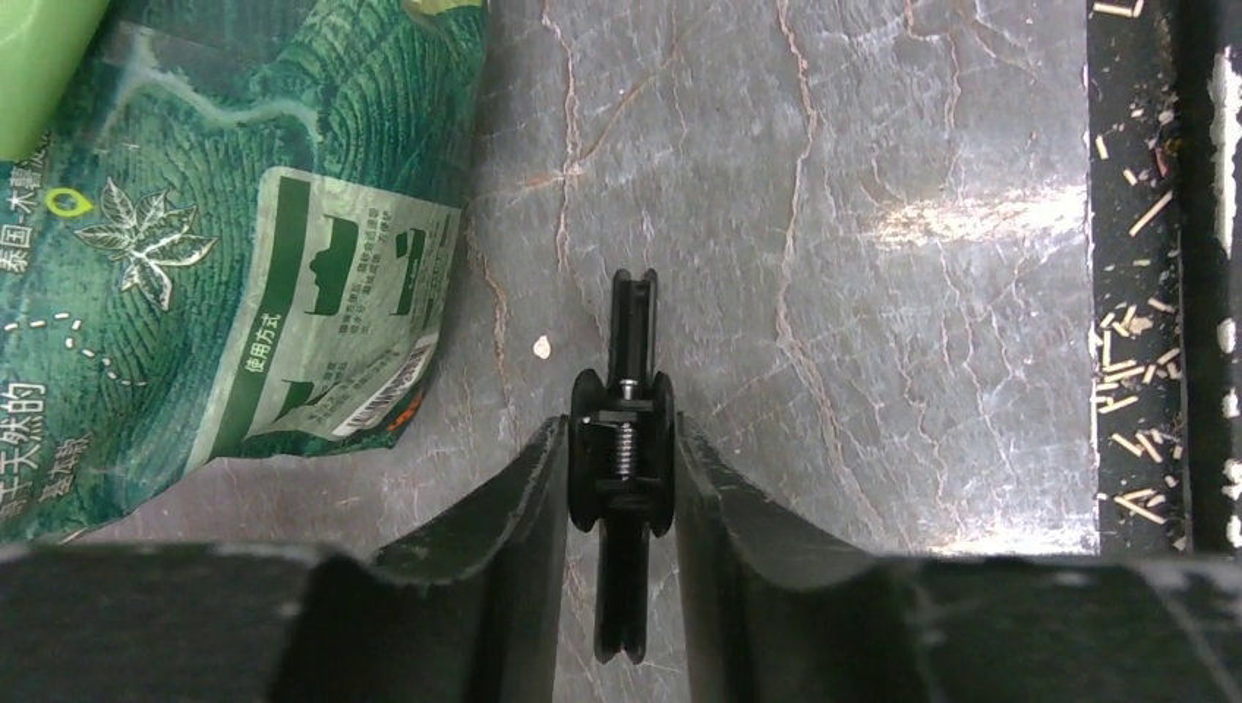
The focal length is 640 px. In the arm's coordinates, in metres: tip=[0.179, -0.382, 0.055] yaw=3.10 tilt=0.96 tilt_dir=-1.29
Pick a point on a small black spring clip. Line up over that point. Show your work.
Small black spring clip: pixel (631, 331)
Going straight down, the gripper lands at: (623, 432)
Error right in the picture ≈ -0.001 m
Error up in the picture ≈ 0.024 m
Picture right, in the arm's axes = (cos(yaw), sin(yaw)) = (cos(3.10), sin(3.10)) = (-0.999, 0.042)
Picture up, in the arm's axes = (-sin(yaw), cos(yaw)) = (-0.042, -0.999)
Move = error right × picture right + error up × picture up = -0.001 × (-0.999, 0.042) + 0.024 × (-0.042, -0.999) = (0.000, -0.024) m
Target = tip + move = (0.179, -0.382) + (0.000, -0.024) = (0.179, -0.406) m
Length of the move = √(0.000² + (-0.024)²) = 0.024 m
Already lined up (within 0.02 m)? 0.024 ≥ 0.02, so no
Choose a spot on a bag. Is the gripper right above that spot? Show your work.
Bag: pixel (176, 249)
Going straight down, the gripper lands at: (623, 432)
Error right in the picture ≈ -0.070 m
Error up in the picture ≈ 0.038 m
Picture right, in the arm's axes = (cos(yaw), sin(yaw)) = (cos(3.10), sin(3.10)) = (-0.999, 0.042)
Picture up, in the arm's axes = (-sin(yaw), cos(yaw)) = (-0.042, -0.999)
Move = error right × picture right + error up × picture up = -0.070 × (-0.999, 0.042) + 0.038 × (-0.042, -0.999) = (0.068, -0.041) m
Target = tip + move = (0.179, -0.382) + (0.068, -0.041) = (0.247, -0.423) m
Length of the move = √(0.068² + (-0.041)²) = 0.079 m
Lined up (within 0.02 m)? 0.079 ≥ 0.02, so no
